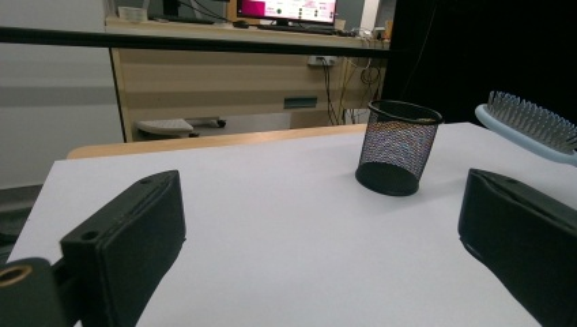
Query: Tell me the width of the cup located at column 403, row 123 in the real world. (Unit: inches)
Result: That'd be about 2.9 in.
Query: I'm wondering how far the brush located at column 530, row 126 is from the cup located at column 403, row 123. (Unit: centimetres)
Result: The distance is about 16.2 cm.
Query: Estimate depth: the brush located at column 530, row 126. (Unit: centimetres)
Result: I'd estimate 34.7 cm.
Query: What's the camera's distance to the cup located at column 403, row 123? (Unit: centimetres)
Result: It's about 32.3 cm away.
